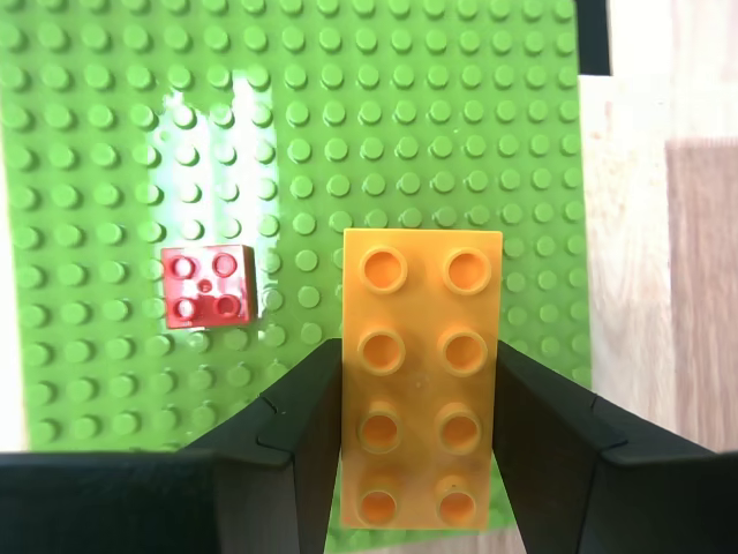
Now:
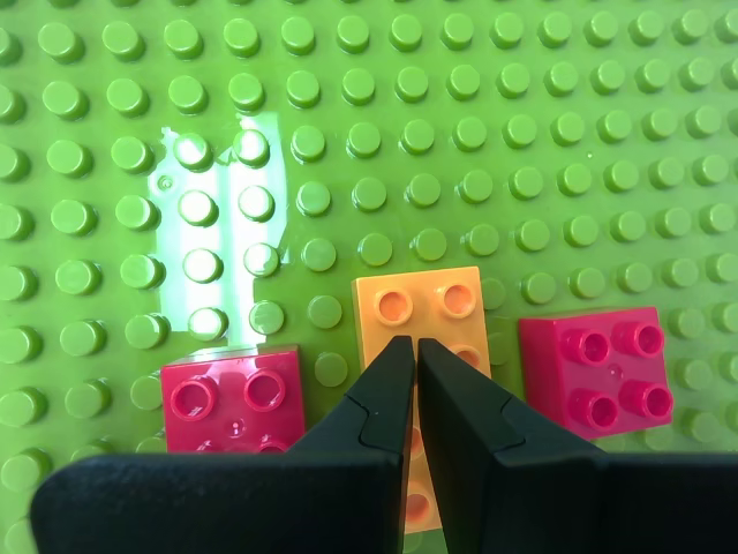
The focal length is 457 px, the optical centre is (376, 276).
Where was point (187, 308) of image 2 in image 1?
[175, 223]
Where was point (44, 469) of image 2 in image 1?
[87, 313]
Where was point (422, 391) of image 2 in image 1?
on the gripper
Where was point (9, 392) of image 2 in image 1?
[67, 267]
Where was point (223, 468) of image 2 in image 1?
on the gripper
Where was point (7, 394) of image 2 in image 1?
[66, 268]
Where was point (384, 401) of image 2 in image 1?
on the gripper
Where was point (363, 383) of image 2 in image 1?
on the gripper
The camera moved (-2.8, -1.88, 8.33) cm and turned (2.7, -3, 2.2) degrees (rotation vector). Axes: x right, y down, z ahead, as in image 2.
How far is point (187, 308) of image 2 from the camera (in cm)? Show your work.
Same point in image 1: (175, 223)
Lens distortion: small
Without the rotation = (175, 223) rotated by (-2.7, 3, -2.2) degrees = (202, 253)
Disparity in y = 253 - 308 = -55 px
Pixels from centre = 253 - 276 = -23 px
Depth = (focal length × move down - pixels from centre × move ahead) / disparity = (457 × (-1.88) - (-23) × 8.33) / (-55) = (-859.16 - (-191.59)) / (-55) = -667.57 / (-55) = 12.1 cm
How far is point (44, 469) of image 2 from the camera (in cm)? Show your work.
Same point in image 1: (87, 313)
Lens distortion: small
Without the rotation = (87, 313) rotated by (-2.7, 3, -2.2) degrees = (120, 344)
Disparity in y = 344 - 469 = -125 px
Pixels from centre = 344 - 276 = 68 px
Depth = (focal length × move down - pixels from centre × move ahead) / disparity = (457 × (-1.88) - 68 × 8.33) / (-125) = (-859.16 - 566.44) / (-125) = -1425.6 / (-125) = 11.4 cm
